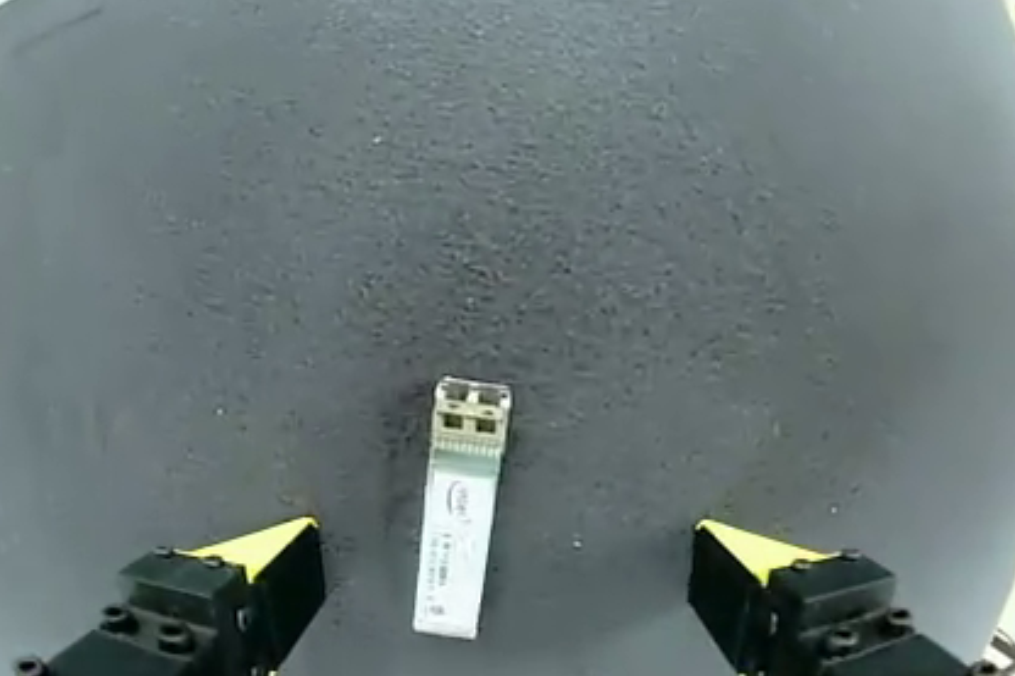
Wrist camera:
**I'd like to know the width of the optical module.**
Looks like 1.3 cm.

